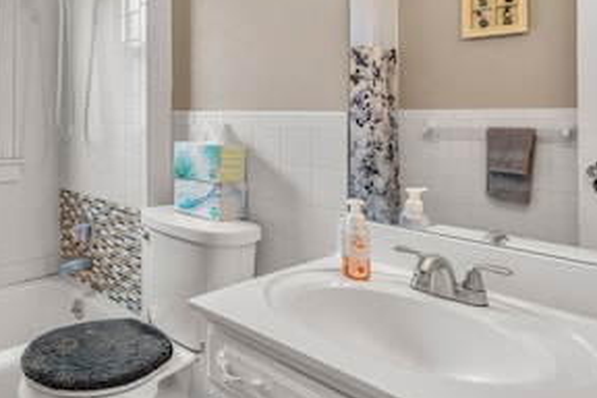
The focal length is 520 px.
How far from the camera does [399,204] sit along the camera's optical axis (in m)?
1.37

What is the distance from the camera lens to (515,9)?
1142 mm

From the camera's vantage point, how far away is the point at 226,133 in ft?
5.67

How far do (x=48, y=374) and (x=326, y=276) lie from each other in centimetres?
73

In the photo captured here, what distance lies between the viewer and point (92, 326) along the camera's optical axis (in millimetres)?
1565

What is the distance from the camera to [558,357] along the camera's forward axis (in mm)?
1019

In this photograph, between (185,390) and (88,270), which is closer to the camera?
(185,390)

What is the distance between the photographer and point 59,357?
1.37 m

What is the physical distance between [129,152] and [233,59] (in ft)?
1.86

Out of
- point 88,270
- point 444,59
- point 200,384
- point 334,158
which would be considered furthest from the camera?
point 88,270

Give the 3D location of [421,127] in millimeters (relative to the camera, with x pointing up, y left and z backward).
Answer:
(178, -266, -1320)

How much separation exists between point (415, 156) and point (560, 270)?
34cm

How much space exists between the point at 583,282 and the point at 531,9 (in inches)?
20.3

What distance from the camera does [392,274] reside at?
4.36ft

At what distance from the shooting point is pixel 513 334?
3.58 ft

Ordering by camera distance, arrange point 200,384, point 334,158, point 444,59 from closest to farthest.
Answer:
point 444,59 → point 334,158 → point 200,384

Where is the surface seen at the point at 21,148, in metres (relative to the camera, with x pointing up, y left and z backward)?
(0.21, 1.25, -2.14)

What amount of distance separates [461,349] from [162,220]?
884 mm

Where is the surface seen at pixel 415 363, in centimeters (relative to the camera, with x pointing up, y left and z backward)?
(-31, -20, -119)

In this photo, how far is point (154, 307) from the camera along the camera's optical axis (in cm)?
172

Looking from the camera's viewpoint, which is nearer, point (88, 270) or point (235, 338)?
point (235, 338)

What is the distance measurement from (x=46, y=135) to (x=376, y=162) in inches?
62.3

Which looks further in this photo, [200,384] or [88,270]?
[88,270]
